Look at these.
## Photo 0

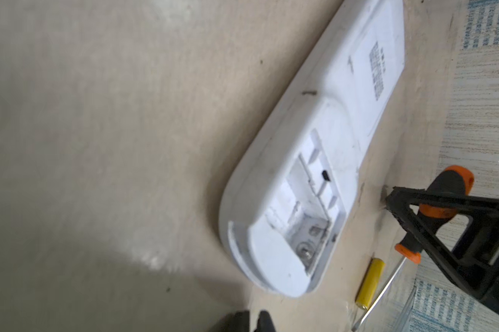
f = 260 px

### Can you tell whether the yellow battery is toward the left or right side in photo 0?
right

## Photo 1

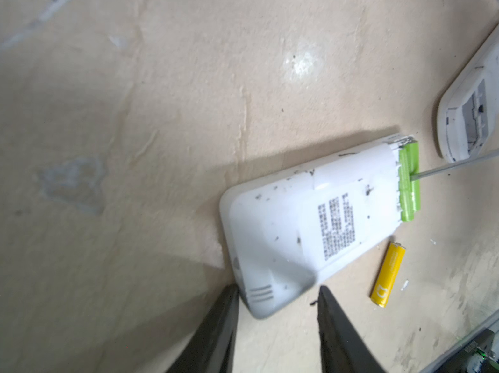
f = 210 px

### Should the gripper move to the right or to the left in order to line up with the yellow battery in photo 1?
right

